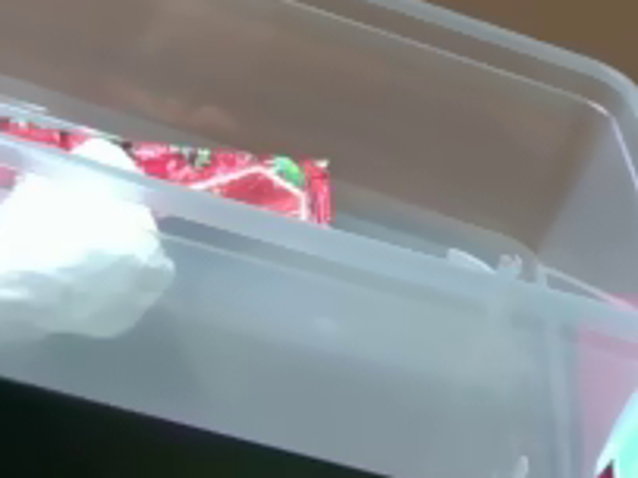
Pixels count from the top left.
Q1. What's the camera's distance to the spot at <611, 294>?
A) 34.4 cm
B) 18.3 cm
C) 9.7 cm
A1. A

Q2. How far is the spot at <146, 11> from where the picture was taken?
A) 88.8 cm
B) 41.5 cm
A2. B

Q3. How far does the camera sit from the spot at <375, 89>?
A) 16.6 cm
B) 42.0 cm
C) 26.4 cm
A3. B

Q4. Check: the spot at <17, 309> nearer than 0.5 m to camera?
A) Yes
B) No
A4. A

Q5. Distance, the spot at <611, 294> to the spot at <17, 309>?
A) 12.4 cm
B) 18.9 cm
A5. B

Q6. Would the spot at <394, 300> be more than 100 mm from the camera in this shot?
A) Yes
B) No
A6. A

